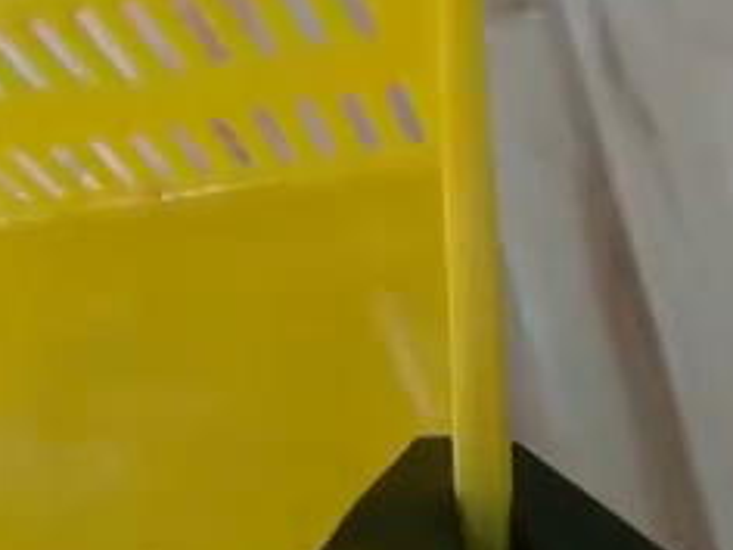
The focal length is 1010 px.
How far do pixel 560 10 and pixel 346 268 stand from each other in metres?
0.235

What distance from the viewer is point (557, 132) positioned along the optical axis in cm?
37.1

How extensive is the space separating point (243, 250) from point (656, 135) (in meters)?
0.211

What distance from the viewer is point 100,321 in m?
0.193

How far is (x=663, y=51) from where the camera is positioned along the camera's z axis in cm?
35.8

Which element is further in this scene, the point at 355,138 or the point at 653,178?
the point at 653,178

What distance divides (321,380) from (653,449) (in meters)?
0.188

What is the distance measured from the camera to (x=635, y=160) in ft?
1.161

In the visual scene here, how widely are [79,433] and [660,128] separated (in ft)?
0.791

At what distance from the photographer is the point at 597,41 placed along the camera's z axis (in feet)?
1.218

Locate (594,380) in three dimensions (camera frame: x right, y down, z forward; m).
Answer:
(0.079, 0.036, 0.343)

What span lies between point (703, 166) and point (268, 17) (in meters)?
0.228

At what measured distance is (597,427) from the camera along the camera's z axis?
33.9 centimetres

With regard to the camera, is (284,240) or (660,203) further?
(660,203)

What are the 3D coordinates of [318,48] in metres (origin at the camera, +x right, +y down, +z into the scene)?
(-0.007, -0.035, 0.160)

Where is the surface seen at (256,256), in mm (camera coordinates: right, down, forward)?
(-20, -3, 187)

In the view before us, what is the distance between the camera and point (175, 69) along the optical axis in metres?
0.166

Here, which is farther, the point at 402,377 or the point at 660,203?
the point at 660,203

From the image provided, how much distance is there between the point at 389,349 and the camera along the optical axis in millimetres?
175

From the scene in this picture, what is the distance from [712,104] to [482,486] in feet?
0.945

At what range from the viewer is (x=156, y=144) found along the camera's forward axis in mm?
183
